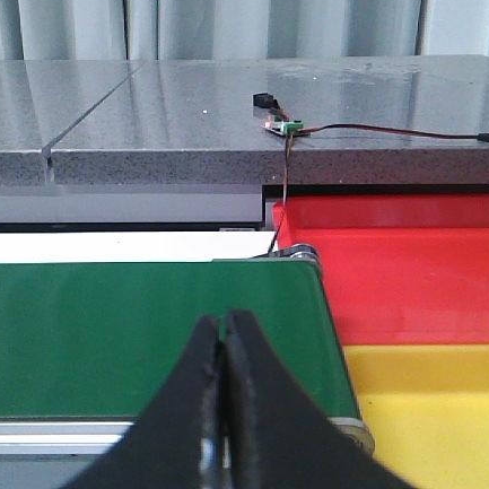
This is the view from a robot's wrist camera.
**Question:** Which way should the red tray at (424,269) slide to get closer to the centre of the photo, right or left?
**Answer:** Left.

**Question:** Someone facing the camera is told to glance toward the yellow tray at (460,416). With 12 o'clock straight ahead, should they glance nearer 3 o'clock or 9 o'clock?
**Answer:** 9 o'clock.

